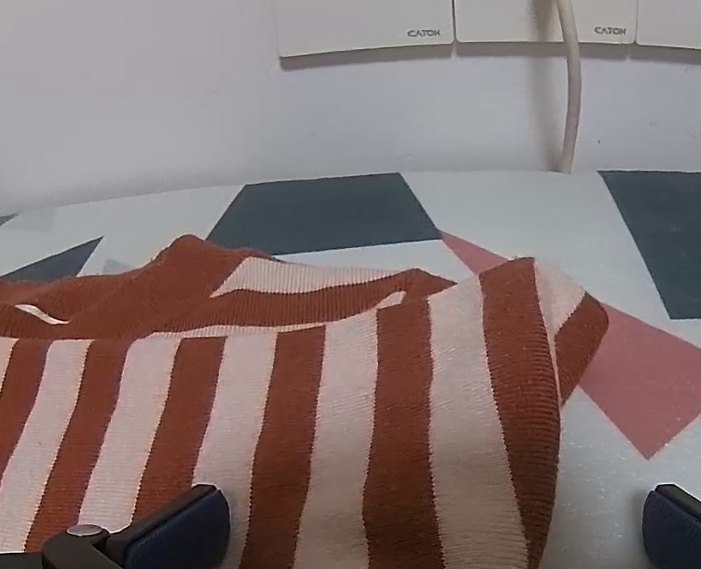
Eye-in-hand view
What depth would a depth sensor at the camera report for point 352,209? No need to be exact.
Measured from the camera, point 352,209 is 295 mm away.
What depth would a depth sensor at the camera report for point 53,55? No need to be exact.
Measured from the camera, point 53,55 is 319 mm away.
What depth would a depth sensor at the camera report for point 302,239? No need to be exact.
Measured from the camera, point 302,239 is 279 mm away.
